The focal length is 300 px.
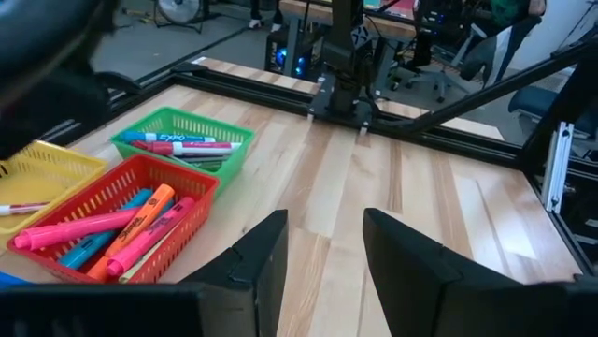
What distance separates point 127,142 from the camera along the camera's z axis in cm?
37.5

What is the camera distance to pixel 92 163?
33.4cm

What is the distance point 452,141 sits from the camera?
58.0 cm

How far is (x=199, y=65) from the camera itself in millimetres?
703

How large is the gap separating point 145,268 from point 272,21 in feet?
15.07

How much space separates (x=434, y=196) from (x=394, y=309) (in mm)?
426

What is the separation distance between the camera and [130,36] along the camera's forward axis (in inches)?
128.36

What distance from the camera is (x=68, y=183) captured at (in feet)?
1.19

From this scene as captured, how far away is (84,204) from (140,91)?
326mm

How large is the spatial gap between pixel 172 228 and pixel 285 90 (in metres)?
0.45

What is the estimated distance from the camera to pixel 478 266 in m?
0.07

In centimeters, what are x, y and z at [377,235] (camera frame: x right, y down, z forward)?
(2.3, 1.9, 9.2)

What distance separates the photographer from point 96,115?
0.21 meters

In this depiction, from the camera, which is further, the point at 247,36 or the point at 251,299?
the point at 247,36

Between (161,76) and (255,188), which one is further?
(161,76)

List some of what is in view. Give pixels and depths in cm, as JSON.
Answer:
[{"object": "green bin", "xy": [177, 126], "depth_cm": 46.0}, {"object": "red bin", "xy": [79, 211], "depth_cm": 29.7}]

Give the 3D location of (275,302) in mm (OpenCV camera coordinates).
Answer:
(-7, 35, 82)

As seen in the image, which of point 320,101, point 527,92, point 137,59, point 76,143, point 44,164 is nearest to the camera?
point 44,164
